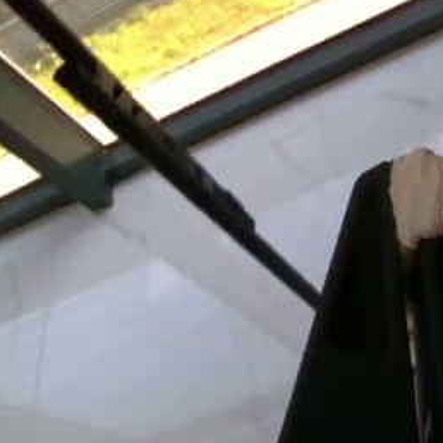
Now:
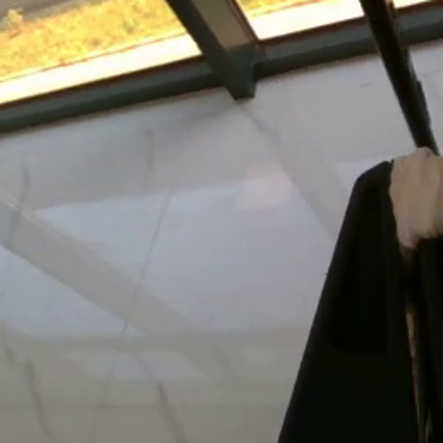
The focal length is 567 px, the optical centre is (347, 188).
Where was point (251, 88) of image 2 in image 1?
[107, 196]
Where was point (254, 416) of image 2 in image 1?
out of view
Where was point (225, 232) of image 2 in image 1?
[117, 356]
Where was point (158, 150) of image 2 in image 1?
[30, 284]
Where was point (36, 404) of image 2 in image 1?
out of view
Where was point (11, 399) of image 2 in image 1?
out of view
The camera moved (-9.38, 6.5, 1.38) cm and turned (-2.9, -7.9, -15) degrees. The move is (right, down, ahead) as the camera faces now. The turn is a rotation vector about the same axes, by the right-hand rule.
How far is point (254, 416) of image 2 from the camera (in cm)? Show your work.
Same point in image 1: out of view, so can't triangulate
Depth by eye ≈ 80.0 cm
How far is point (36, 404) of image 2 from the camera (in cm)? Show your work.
Same point in image 1: out of view, so can't triangulate
Depth by eye ≈ 91.2 cm
